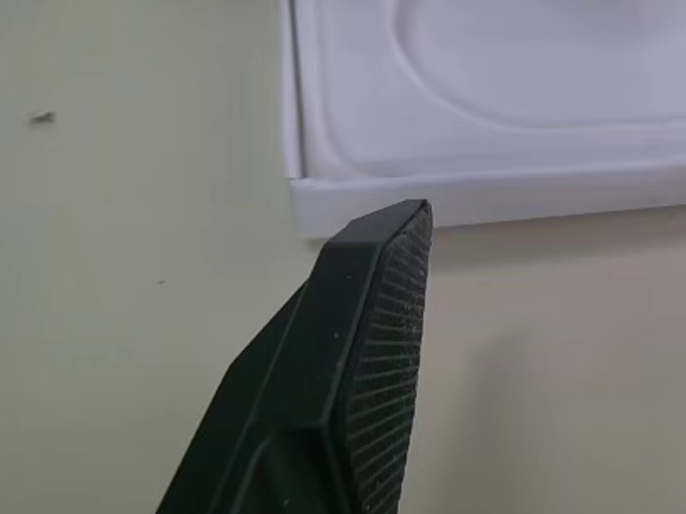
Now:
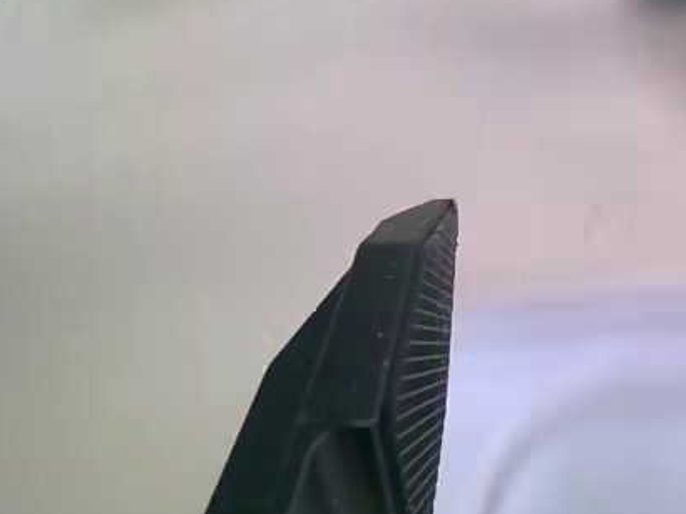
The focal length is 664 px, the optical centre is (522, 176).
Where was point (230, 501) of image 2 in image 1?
on the gripper
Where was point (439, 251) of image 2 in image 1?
on the gripper
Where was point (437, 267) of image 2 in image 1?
on the gripper
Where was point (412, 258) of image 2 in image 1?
on the gripper
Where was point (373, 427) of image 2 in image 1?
on the gripper
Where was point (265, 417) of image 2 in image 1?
on the gripper
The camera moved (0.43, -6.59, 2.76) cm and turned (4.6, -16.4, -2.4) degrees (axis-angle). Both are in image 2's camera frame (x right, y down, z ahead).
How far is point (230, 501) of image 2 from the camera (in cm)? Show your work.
Same point in image 1: it moves with the camera, so can't triangulate
Estimated depth ≈ 5.5 cm
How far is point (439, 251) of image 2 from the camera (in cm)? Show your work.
Same point in image 1: it moves with the camera, so can't triangulate
Estimated depth ≈ 8.3 cm
